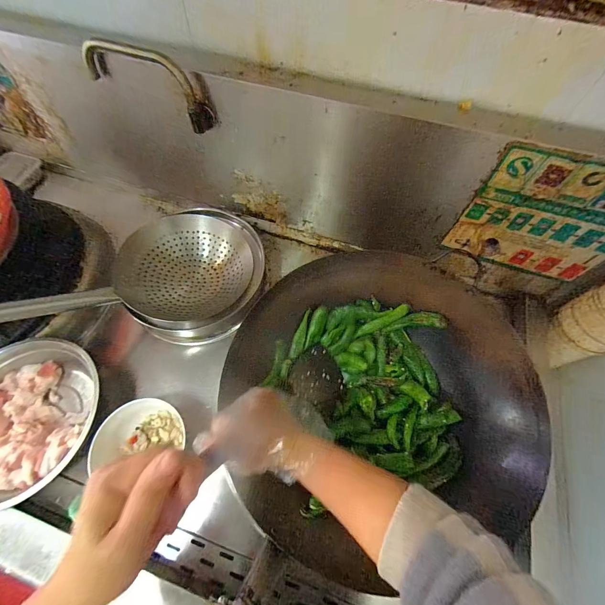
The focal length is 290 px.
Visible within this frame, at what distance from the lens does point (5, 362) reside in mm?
562

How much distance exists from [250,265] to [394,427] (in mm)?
432

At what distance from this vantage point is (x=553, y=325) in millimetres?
602

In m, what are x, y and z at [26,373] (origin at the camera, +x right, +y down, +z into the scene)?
(-0.548, 0.142, 0.576)

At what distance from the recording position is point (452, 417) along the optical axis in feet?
1.444

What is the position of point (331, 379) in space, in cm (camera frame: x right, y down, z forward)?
(5.0, 13.5, 50.6)

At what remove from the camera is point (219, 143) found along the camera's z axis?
603 mm

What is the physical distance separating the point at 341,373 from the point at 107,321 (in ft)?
1.850

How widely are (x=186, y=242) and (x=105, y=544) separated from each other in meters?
0.625

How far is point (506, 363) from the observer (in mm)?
419

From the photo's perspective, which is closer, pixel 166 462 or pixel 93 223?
pixel 166 462

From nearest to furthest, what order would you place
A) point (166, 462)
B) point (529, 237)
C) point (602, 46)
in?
1. point (166, 462)
2. point (602, 46)
3. point (529, 237)

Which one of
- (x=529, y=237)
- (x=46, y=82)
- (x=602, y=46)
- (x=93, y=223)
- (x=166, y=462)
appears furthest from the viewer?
(x=93, y=223)

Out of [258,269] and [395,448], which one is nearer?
[395,448]

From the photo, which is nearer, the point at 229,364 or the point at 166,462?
the point at 166,462

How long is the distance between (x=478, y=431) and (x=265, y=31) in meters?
0.680

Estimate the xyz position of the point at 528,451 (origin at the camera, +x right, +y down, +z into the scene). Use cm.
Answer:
(29.2, 19.3, 37.5)

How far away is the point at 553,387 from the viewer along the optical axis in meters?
0.744

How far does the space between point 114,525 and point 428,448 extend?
39.9 centimetres

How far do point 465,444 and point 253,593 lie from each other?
0.332 meters

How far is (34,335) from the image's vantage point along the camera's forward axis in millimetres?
584

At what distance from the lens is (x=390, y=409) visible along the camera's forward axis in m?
0.458

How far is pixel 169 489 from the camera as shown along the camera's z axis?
201mm
